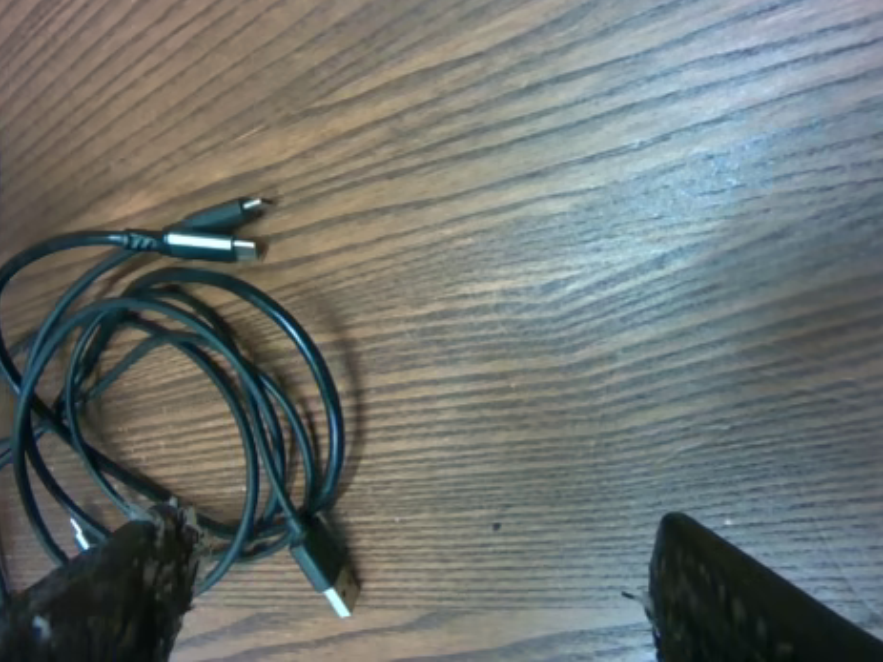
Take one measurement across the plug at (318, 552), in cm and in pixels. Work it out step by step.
Real size ≈ 3.2 cm
Edge pixels: (299, 525), (354, 603)
Size in pixels = √((354 - 299)² + (603 - 525)²) = 95 px
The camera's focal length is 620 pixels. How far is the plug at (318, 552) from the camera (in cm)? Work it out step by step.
Depth = focal length × real size / size in pixels = 620 × 3.2 / 95 = 20.9 cm
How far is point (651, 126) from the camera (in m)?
0.152
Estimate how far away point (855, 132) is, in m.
0.134
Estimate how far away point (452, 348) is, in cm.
18.1
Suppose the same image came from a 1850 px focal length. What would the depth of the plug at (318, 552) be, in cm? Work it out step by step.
Depth = focal length × real size / size in pixels = 1850 × 3.2 / 95 = 62.3 cm
